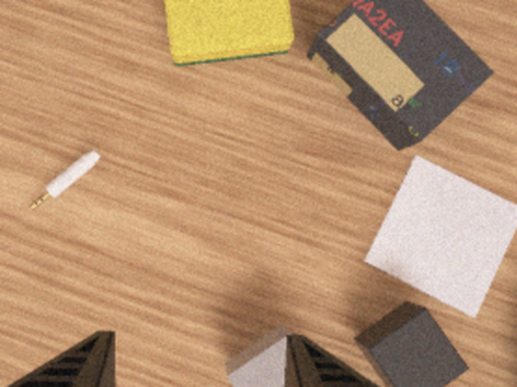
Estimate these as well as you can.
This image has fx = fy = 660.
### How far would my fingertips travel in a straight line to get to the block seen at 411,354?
0.226 m

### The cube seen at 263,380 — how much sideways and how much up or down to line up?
right by 0.028 m / down by 0.108 m

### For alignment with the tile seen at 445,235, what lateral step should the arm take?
right by 0.131 m

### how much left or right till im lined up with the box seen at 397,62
right by 0.096 m

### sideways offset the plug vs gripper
left by 0.076 m

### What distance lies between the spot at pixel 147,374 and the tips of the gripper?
0.243 m

